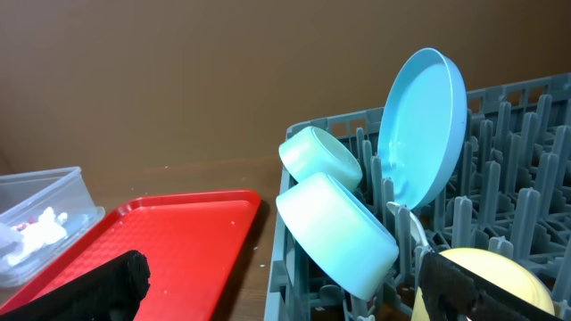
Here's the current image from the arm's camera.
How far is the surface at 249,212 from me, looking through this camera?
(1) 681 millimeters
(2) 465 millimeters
2
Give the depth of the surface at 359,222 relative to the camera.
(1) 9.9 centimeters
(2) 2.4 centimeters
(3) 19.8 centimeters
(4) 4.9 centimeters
3
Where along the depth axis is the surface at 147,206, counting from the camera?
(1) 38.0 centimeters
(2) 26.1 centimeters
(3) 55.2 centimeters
3
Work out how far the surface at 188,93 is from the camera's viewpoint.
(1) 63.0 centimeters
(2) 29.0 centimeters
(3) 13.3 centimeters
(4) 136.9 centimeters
1
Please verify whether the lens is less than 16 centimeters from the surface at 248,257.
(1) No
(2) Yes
1
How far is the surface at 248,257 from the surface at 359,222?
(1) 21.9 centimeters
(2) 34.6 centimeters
1
